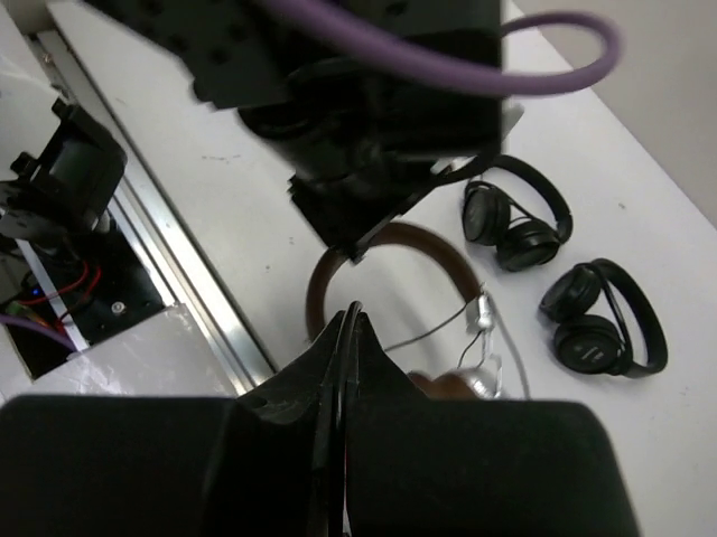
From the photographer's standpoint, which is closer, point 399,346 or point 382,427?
point 382,427

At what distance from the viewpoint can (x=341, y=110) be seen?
0.186m

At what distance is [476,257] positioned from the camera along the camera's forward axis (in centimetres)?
53.7

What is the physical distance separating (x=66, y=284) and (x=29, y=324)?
42 millimetres

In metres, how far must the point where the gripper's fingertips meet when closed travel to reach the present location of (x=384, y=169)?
0.123

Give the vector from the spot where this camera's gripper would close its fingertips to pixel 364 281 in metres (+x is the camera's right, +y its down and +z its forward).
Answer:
(0.002, -0.002, 0.330)

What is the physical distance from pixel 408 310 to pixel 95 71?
436 mm

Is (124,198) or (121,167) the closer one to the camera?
(121,167)

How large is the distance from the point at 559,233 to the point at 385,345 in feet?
0.955

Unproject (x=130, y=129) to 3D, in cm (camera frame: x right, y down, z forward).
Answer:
(-25.5, -14.6, 46.7)

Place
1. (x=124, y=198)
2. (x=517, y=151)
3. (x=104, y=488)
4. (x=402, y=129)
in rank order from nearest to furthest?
(x=104, y=488) → (x=402, y=129) → (x=124, y=198) → (x=517, y=151)

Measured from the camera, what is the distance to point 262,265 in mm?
452

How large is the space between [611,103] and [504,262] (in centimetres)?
43.6

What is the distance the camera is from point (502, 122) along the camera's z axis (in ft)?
0.576

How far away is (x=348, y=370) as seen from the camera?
0.303 ft

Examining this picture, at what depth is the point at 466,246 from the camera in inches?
21.21

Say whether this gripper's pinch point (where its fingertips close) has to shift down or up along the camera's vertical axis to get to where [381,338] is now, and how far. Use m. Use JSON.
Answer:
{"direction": "down", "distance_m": 0.057}

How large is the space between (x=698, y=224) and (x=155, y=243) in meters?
0.785

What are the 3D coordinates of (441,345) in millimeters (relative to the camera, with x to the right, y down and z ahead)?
(80, 87, 477)

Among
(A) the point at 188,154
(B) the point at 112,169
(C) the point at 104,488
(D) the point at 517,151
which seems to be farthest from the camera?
(D) the point at 517,151

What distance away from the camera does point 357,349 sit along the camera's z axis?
10.6 centimetres

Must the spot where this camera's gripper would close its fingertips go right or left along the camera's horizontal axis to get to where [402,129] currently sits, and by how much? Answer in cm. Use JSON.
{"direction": "right", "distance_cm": 2.0}

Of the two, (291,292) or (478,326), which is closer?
(478,326)

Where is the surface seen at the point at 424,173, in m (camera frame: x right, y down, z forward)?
(0.033, -0.055, 0.265)

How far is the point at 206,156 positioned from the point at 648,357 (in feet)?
1.905

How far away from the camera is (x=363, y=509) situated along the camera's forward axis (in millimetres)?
29

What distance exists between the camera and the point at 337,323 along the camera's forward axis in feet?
0.421
